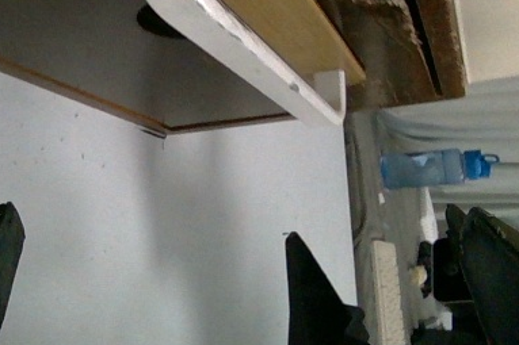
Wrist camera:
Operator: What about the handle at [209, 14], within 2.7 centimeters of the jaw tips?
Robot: no
